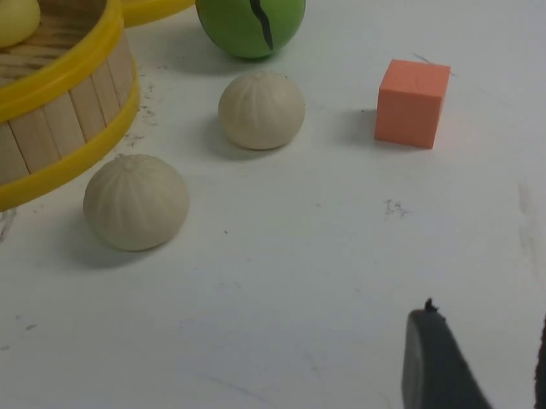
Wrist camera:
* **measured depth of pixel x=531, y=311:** 25.9 centimeters
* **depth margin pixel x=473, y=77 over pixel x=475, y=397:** 30.5 centimeters
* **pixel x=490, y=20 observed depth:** 44.5 centimeters
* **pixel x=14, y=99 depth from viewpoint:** 29.0 centimeters
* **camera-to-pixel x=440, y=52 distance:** 41.6 centimeters
